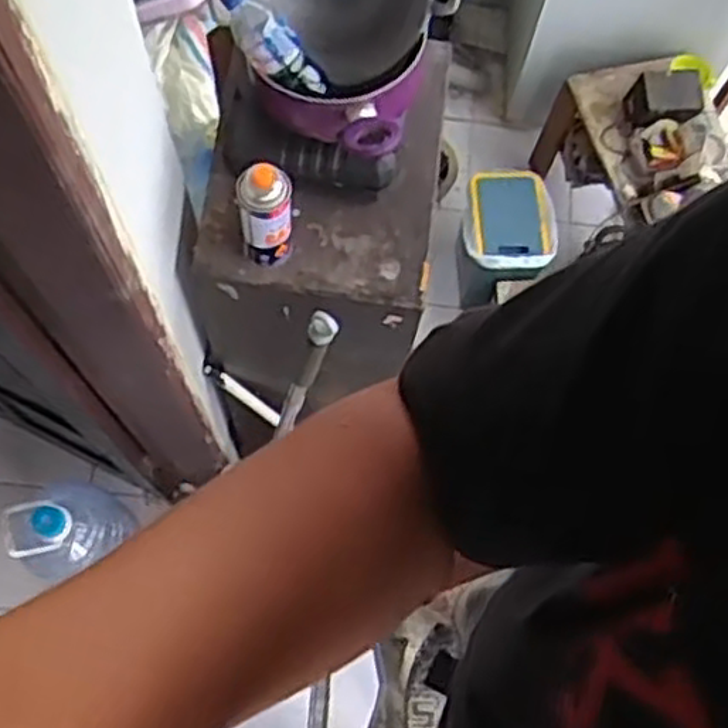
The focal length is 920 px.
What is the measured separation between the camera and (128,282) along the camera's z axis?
3.365 ft

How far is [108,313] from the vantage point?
3.653ft

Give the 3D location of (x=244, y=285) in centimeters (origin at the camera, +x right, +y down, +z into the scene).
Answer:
(-16.4, -10.8, 126.1)

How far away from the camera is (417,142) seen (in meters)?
1.268

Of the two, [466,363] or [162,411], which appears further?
[162,411]

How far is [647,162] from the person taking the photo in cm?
229.9

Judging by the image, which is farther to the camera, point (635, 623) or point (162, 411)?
point (162, 411)

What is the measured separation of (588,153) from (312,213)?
1.408 m

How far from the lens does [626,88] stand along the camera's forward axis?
8.064 ft

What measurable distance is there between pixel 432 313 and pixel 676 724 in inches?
85.64

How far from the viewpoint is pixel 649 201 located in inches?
88.41

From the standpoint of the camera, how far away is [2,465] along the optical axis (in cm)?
223.0

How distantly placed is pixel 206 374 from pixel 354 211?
1.435 feet

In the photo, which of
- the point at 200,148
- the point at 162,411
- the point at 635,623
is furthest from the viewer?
the point at 200,148

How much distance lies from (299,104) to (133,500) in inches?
50.34

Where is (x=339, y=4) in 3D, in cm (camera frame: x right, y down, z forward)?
(-3.2, -46.6, 120.0)

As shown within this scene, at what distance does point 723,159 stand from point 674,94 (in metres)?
0.219

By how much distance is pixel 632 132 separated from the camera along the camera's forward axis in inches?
90.00

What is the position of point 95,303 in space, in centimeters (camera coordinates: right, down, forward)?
(-31.7, -7.1, 108.5)

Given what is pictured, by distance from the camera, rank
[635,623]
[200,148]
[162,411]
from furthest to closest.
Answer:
[200,148] → [162,411] → [635,623]

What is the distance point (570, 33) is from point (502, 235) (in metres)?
0.559

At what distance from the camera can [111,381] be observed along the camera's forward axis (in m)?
1.356

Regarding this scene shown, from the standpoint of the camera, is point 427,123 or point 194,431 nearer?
point 427,123
